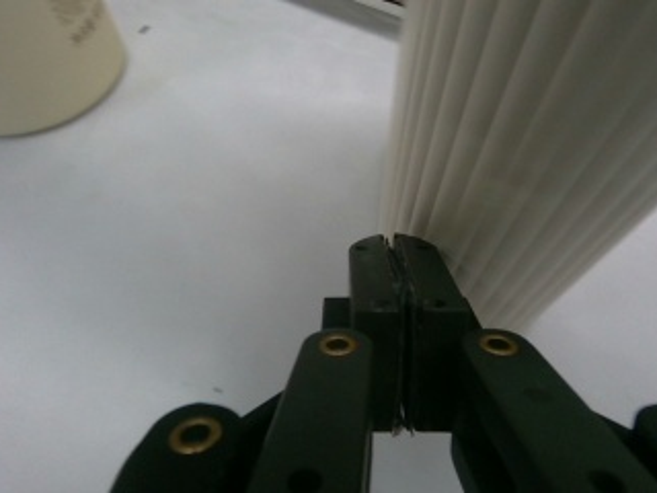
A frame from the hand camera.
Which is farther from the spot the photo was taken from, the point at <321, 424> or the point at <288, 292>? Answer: the point at <288, 292>
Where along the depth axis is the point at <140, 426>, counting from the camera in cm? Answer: 12.8 centimeters
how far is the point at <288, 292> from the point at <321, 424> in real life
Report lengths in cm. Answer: 9.2 centimeters
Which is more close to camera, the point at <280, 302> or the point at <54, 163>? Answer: the point at <280, 302>
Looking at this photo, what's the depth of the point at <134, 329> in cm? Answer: 14.3 centimeters
